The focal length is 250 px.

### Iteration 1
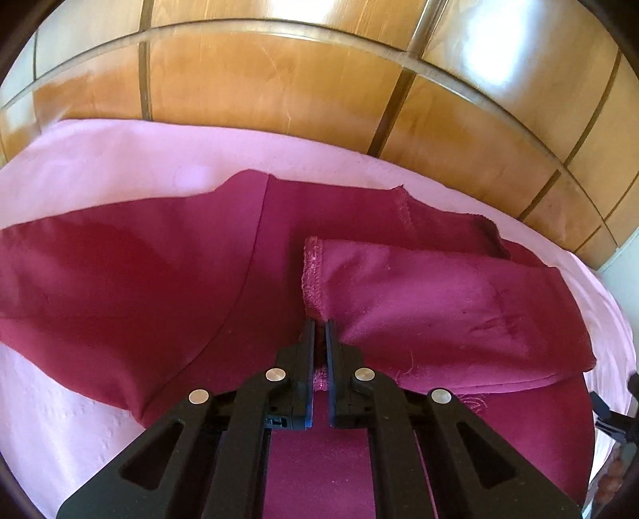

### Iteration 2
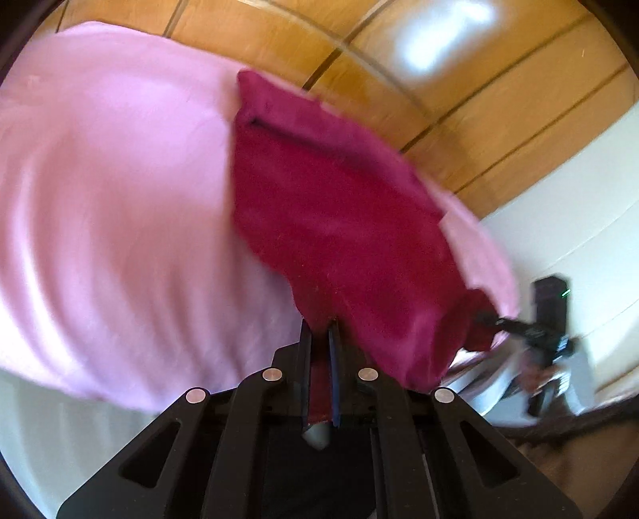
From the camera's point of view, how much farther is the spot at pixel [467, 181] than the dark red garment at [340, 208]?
Just about 62.4 cm.
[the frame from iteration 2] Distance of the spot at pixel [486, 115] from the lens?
Its depth is about 55.6 cm.
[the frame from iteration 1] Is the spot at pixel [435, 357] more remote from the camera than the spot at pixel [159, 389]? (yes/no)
yes
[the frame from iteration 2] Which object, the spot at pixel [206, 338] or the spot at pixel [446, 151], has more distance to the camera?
I'd go with the spot at pixel [446, 151].
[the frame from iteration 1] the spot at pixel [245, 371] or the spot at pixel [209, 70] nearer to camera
The spot at pixel [245, 371] is in front.
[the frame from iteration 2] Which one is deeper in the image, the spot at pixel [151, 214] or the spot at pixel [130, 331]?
The spot at pixel [151, 214] lies farther out.
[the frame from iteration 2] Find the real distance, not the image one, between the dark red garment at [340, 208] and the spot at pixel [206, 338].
That's roughly 16.4 cm.
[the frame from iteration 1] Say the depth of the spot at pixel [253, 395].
About 6.6 cm from the camera.
